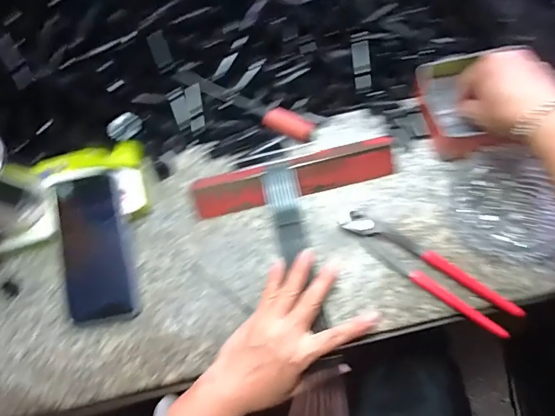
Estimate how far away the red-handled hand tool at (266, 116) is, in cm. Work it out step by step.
Edges: (173, 79), (314, 134)
True span across the view ≈ 17.5 cm
Span in pixels = √((314 − 173)² + (134 − 79)²) = 151 px
Focal length ≈ 390 px
Depth = focal length × true span ÷ span in pixels = 390 × 17.5 ÷ 151 = 45.2 cm
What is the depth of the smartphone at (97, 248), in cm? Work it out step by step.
Edges: (87, 176), (106, 321)
True span across the view ≈ 15.6 cm
Span in pixels = √((106 − 87)² + (321 − 176)²) = 146 px
Depth = focal length × true span ÷ span in pixels = 390 × 15.6 ÷ 146 = 41.7 cm
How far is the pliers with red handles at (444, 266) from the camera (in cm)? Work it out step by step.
Edges: (339, 223), (509, 333)
True span across the view ≈ 20.8 cm
Span in pixels = √((509 − 339)² + (333 − 223)²) = 202 px
Depth = focal length × true span ÷ span in pixels = 390 × 20.8 ÷ 202 = 40.2 cm
